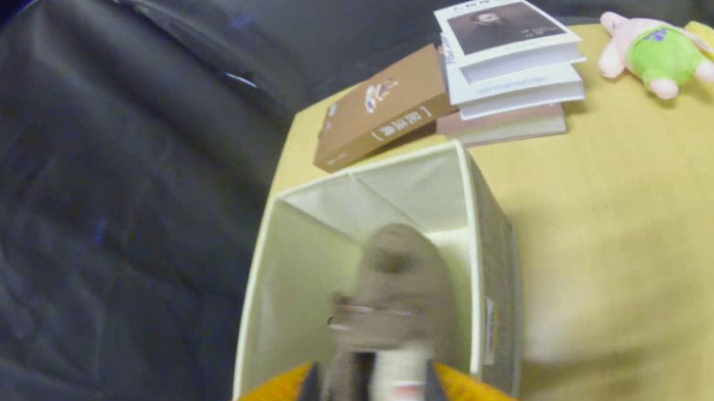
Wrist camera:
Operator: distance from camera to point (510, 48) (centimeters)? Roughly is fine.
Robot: Around 32 centimeters
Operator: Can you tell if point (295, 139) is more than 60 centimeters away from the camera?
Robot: Yes
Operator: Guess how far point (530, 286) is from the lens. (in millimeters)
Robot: Around 272 millimeters
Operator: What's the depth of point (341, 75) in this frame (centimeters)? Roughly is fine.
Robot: Around 87 centimeters
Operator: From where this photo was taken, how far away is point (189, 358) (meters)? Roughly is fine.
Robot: Around 0.55 meters
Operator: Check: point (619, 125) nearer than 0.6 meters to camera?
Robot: Yes
